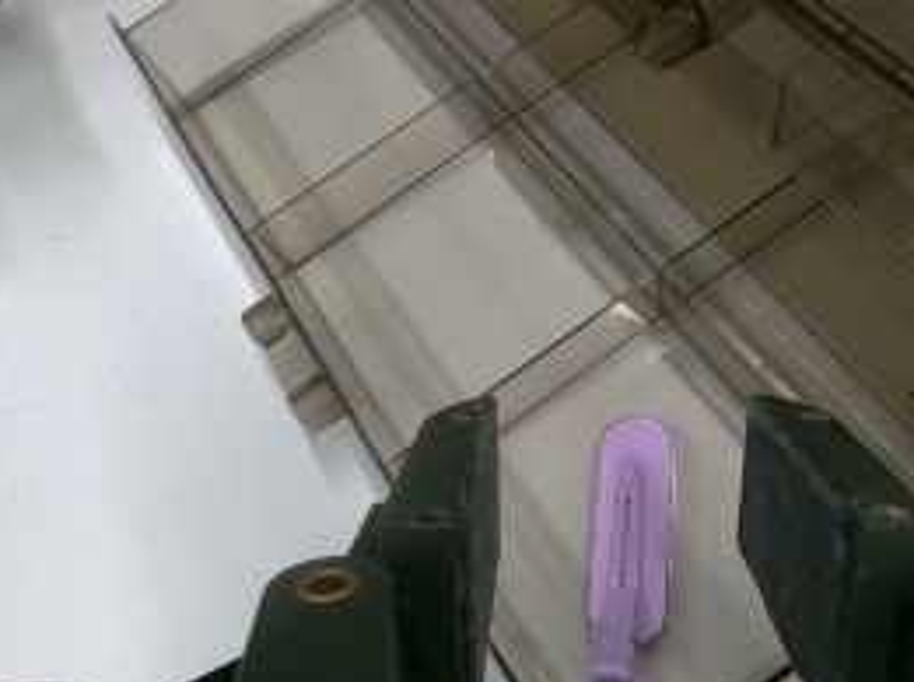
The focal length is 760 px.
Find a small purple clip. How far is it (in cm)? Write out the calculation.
Position in the image: (632, 487)
Opposite edges: (592, 553), (669, 558)
Apparent span = sqrt((669 - 592)**2 + (558 - 553)**2) = 77 px
True span ~ 1.5 cm
Distance from the camera = focal length * true span / apparent span = 760 * 1.5 / 77 = 14.8 cm
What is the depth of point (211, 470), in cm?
17.4
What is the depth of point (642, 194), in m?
0.181
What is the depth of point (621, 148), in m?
0.187
